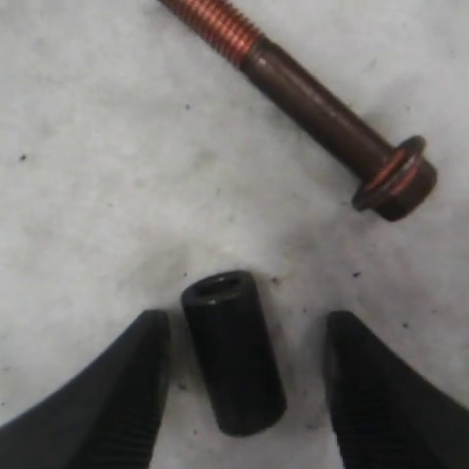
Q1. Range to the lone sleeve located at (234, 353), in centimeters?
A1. 11.0

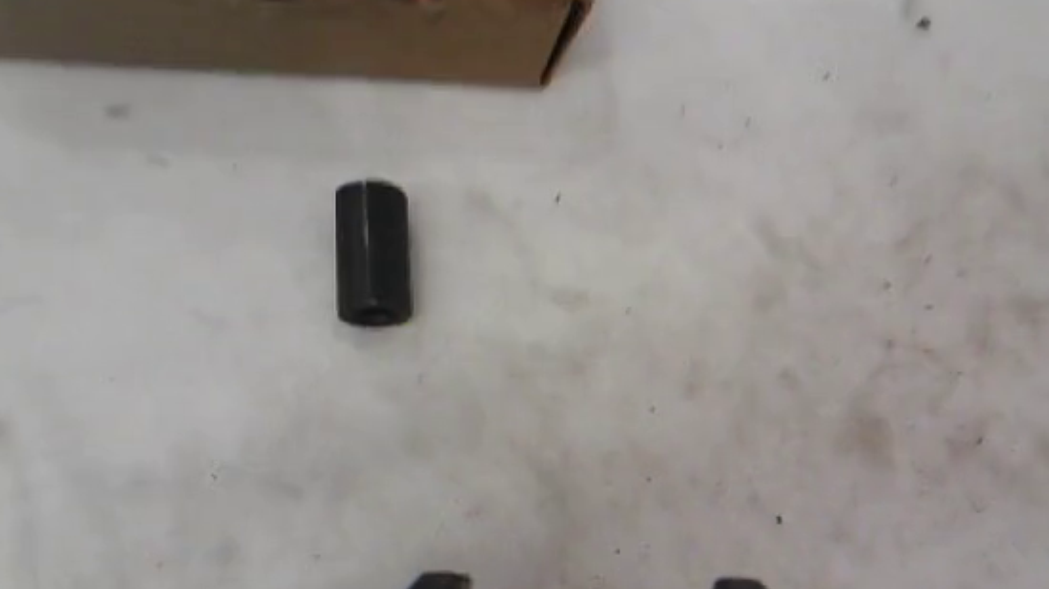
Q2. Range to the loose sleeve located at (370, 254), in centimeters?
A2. 22.1

